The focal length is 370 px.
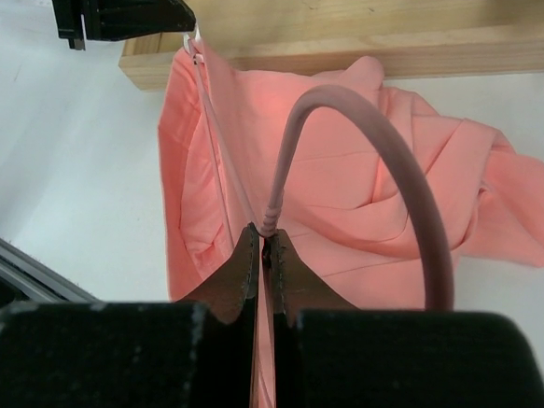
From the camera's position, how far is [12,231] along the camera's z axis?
47.2 centimetres

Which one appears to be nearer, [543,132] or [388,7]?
[543,132]

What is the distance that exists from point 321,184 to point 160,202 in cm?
20.5

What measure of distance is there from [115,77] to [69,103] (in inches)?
3.00

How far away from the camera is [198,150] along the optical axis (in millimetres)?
359

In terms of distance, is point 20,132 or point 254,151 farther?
point 20,132

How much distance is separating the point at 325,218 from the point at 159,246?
20.4 centimetres

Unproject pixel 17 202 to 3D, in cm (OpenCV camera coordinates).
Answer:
(-34.4, -0.3, 48.3)

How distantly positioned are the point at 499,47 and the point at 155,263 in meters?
0.418

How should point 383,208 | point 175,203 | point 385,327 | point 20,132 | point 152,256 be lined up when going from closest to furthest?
point 385,327 < point 383,208 < point 175,203 < point 152,256 < point 20,132

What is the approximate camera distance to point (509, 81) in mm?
379

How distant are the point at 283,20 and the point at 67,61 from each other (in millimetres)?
322

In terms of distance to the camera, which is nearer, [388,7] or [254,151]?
[254,151]

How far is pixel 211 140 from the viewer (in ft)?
1.106

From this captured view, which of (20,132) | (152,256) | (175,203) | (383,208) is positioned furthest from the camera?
(20,132)

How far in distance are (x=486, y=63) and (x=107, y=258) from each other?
466mm

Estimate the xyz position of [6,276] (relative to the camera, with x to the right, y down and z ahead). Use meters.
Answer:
(-0.327, 0.090, 0.439)

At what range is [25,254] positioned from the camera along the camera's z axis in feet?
1.495

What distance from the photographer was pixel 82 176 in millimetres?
468

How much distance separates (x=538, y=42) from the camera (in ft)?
1.124

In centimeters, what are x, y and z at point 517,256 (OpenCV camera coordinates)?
(21.3, 4.5, 31.5)

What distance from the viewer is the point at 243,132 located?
1.148ft

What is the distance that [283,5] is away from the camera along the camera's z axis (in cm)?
46.6
